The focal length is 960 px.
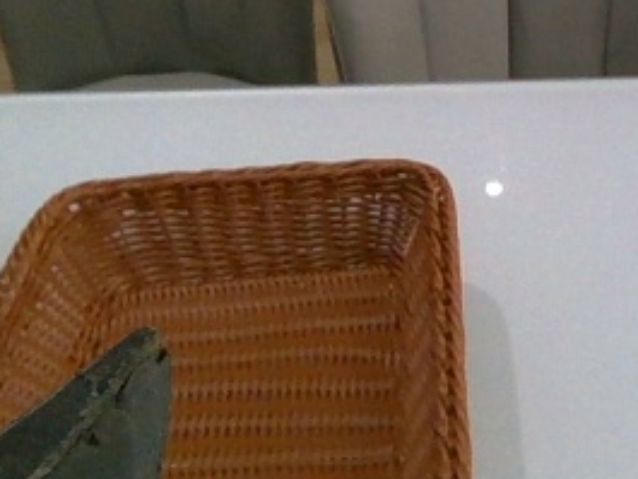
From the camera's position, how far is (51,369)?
537 millimetres

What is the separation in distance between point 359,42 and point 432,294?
547 millimetres

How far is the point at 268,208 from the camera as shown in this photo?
1.918ft

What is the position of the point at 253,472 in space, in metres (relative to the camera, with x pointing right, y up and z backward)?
(-0.029, -0.112, -0.489)

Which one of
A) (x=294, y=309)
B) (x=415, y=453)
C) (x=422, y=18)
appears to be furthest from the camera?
(x=422, y=18)

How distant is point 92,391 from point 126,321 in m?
0.498

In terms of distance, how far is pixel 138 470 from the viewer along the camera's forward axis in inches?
3.84

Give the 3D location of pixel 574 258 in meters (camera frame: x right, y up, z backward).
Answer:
(0.163, -0.013, -0.604)

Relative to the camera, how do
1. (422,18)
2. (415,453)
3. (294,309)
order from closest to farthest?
1. (415,453)
2. (294,309)
3. (422,18)

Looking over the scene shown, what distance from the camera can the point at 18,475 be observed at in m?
0.082

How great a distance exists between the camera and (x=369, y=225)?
0.582 m

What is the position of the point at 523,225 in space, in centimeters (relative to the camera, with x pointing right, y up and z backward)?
(13.7, 0.9, -63.4)

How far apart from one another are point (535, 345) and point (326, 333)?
0.119 metres

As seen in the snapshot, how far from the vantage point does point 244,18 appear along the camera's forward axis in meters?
1.278

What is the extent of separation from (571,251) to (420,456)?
8.07 inches

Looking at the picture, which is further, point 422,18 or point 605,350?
point 422,18

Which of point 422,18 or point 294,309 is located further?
point 422,18

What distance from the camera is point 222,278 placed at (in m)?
0.601

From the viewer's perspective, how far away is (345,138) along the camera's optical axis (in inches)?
29.31

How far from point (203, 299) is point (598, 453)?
0.244m

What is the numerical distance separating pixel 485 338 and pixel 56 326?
0.234m

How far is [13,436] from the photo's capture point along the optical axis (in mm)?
87
